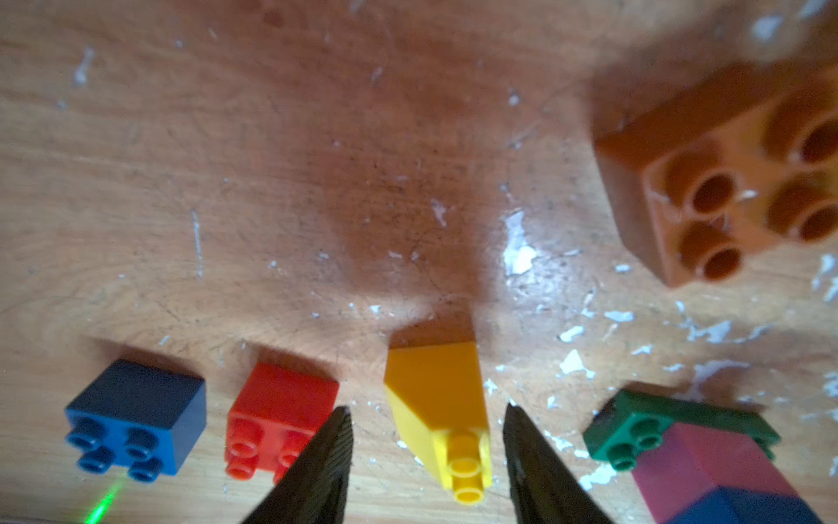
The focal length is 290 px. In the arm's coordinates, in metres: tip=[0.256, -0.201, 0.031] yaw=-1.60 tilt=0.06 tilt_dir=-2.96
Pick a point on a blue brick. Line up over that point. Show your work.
Blue brick: at (138, 415)
Spot straight below the gripper: (423, 419)
Error right in the picture ≈ -0.097 m
Error up in the picture ≈ -0.004 m
Picture right, in the arm's axes = (cos(yaw), sin(yaw)) = (cos(-1.60), sin(-1.60)) = (-0.029, -1.000)
Picture up, in the arm's axes = (-sin(yaw), cos(yaw)) = (1.000, -0.029)
Move = error right × picture right + error up × picture up = -0.097 × (-0.029, -1.000) + (-0.004) × (1.000, -0.029) = (-0.001, 0.097) m
New position = tip + move = (0.256, -0.201) + (-0.001, 0.097) = (0.255, -0.104) m
Distance to move = √((-0.001)² + 0.097²) = 0.097 m
Lined up already (within 0.02 m)? 0.097 ≥ 0.02, so no
